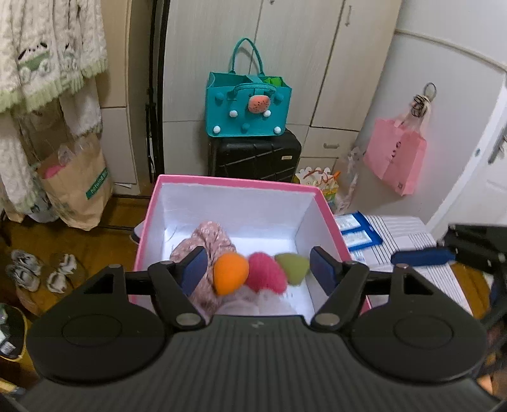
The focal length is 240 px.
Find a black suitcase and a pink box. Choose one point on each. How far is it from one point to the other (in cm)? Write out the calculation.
Black suitcase: at (253, 158), depth ≈ 86.0 cm
Pink box: at (241, 182), depth ≈ 27.5 cm
Difference in the image plane ≈ 12.0 cm
Depth difference = 86.0 − 27.5 = 58.5 cm
Total distance = √(difference in the image plane² + depth difference²) = √(12.0² + 58.5²) = 59.7 cm
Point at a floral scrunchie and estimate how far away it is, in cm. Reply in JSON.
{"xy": [209, 238], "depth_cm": 28.3}
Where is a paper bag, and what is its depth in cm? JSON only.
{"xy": [76, 187], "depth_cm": 70.5}
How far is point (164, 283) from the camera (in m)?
0.08
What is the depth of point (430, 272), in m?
0.35
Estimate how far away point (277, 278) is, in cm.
26.5
